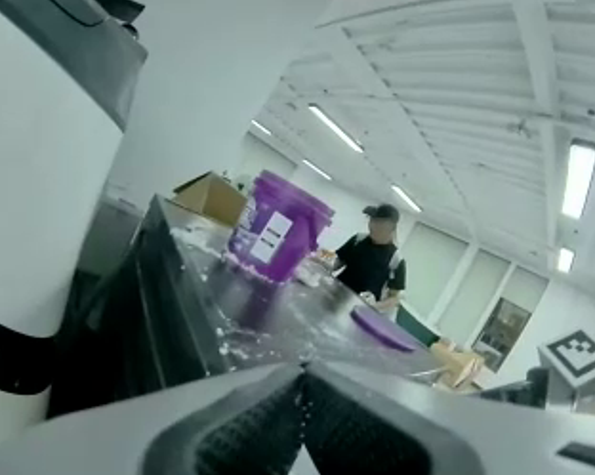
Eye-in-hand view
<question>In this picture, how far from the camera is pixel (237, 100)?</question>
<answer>about 1.51 meters</answer>
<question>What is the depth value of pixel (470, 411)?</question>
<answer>about 0.07 meters</answer>
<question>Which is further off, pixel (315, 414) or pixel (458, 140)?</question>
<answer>pixel (458, 140)</answer>
